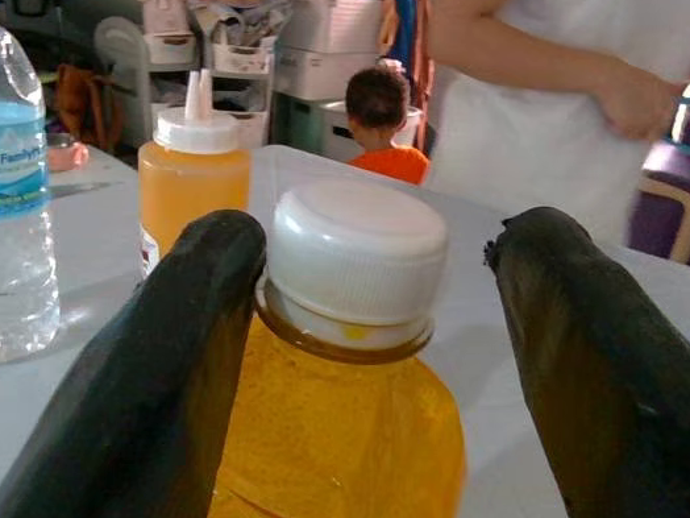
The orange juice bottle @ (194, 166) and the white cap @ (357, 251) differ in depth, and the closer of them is the white cap.
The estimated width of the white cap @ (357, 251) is 2.8 centimetres.
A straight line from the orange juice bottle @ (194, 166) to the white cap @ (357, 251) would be 17.6 centimetres long.
